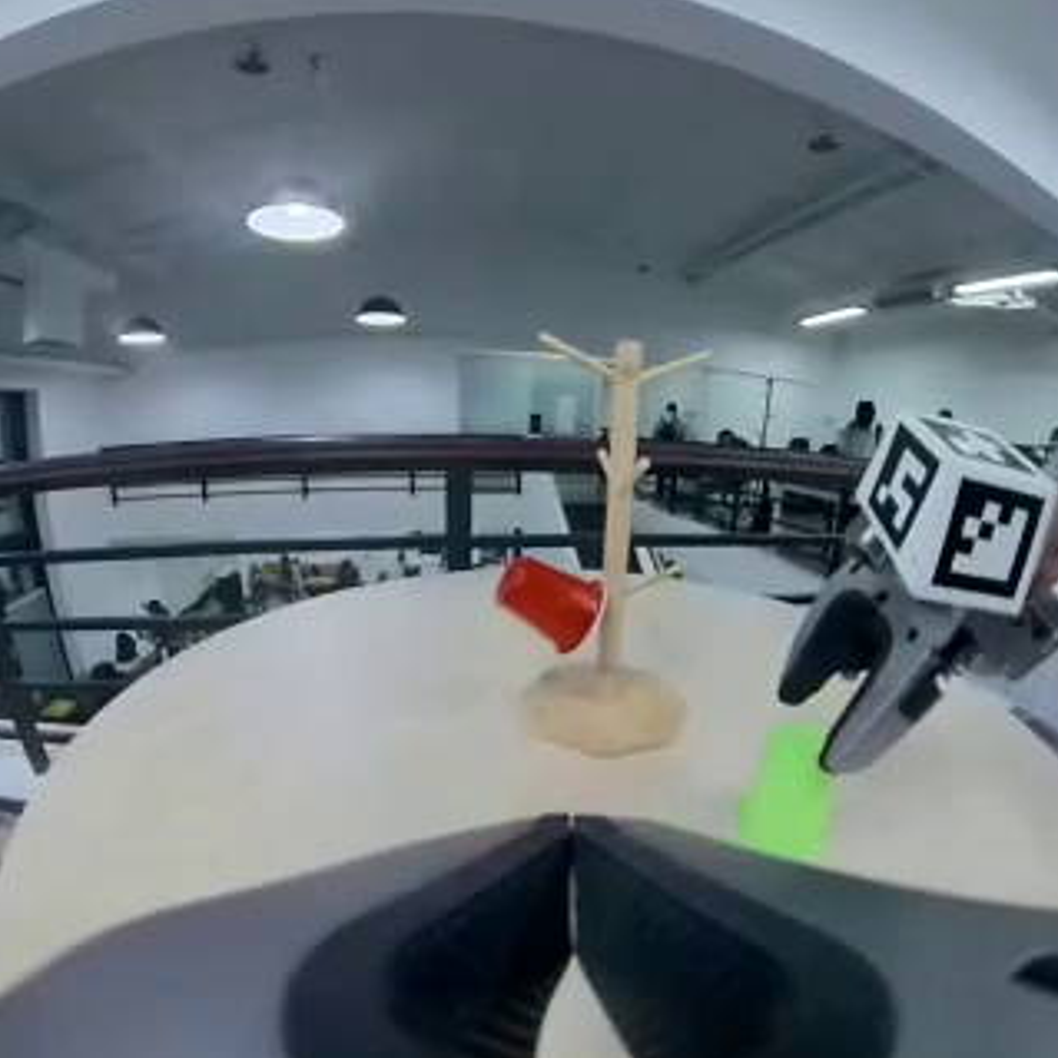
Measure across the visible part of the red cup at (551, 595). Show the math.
Actual size ≈ 8.7 cm
Edges: (511, 562), (590, 628)
Apparent size = √((590 - 511)² + (628 - 562)²) = 103 px
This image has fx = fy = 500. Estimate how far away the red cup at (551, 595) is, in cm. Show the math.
Depth = focal length · actual size / apparent size = 500 · 8.7 / 103 = 42.2 cm
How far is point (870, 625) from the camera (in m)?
0.304
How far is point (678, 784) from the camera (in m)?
0.386
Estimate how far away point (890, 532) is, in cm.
22.8
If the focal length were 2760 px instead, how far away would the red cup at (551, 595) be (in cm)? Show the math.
Depth = focal length · actual size / apparent size = 2760 · 8.7 / 103 = 233.1 cm
